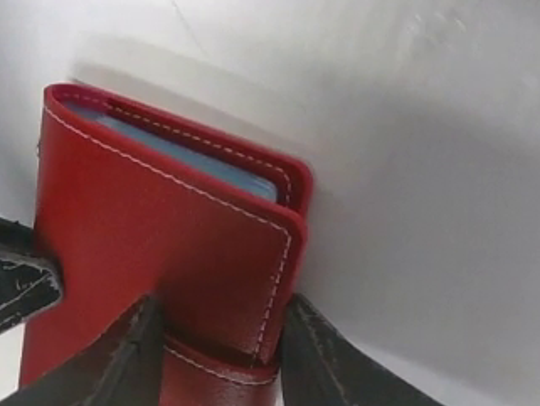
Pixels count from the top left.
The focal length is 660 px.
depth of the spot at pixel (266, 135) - 5.8in
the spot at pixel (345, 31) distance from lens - 5.2in
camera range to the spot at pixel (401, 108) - 5.2in
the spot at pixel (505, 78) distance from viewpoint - 4.8in
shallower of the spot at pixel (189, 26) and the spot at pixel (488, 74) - the spot at pixel (488, 74)
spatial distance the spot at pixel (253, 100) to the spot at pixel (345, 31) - 1.0in
